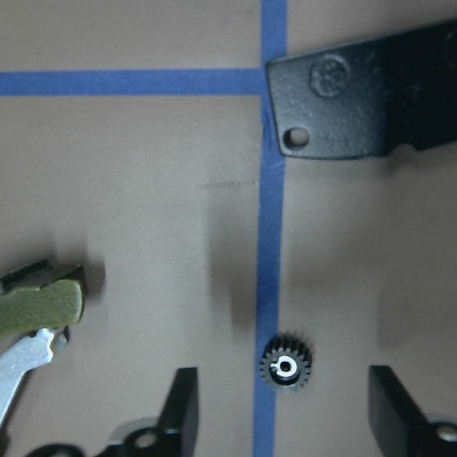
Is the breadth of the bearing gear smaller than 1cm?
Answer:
No.
